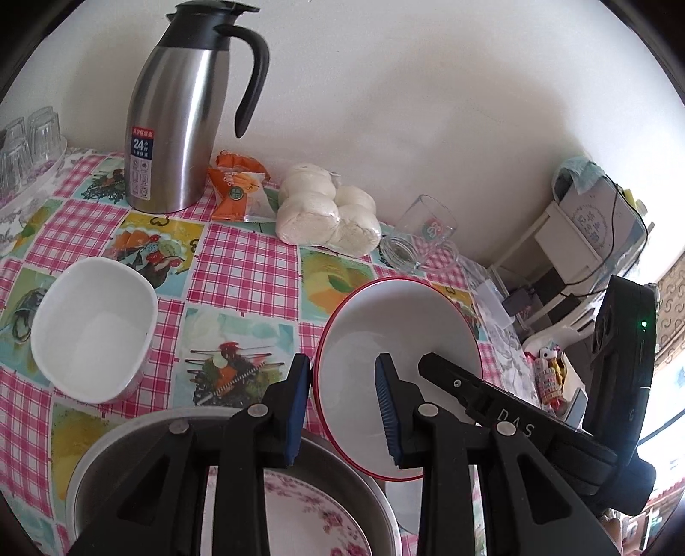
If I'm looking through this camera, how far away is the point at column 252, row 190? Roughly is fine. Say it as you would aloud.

Three hundred twelve millimetres.

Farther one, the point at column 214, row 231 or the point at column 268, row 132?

The point at column 268, row 132.

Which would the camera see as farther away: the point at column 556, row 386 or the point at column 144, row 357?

The point at column 556, row 386.

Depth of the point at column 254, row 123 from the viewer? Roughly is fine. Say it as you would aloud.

Three hundred forty-eight millimetres.

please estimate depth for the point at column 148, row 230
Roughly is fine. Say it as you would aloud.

Two hundred fifty millimetres.

